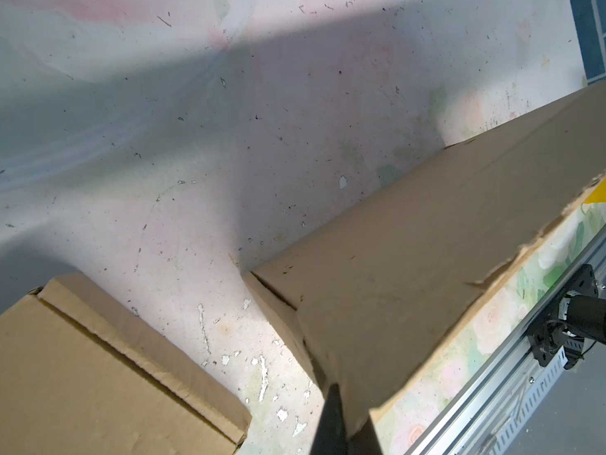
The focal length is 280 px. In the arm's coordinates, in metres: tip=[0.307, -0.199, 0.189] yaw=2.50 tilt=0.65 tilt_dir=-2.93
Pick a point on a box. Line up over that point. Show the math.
Box: at (77, 384)
Spot straight below the gripper: (251, 296)
Gap right in the picture ≈ -0.106 m
Gap up in the picture ≈ -0.028 m
Picture right, in the arm's axes = (cos(yaw), sin(yaw)) = (cos(2.50), sin(2.50)) = (-0.801, 0.598)
Picture up, in the arm's axes = (-sin(yaw), cos(yaw)) = (-0.598, -0.801)
Move = gap right · picture right + gap up · picture up = -0.106 · (-0.801, 0.598) + (-0.028) · (-0.598, -0.801) = (0.102, -0.041) m
Goal = tip + move = (0.307, -0.199) + (0.102, -0.041) = (0.409, -0.240) m
Distance to move = √(0.102² + (-0.041)²) = 0.110 m
Lined up to begin with (within 0.02 m)? 0.110 ≥ 0.02, so no
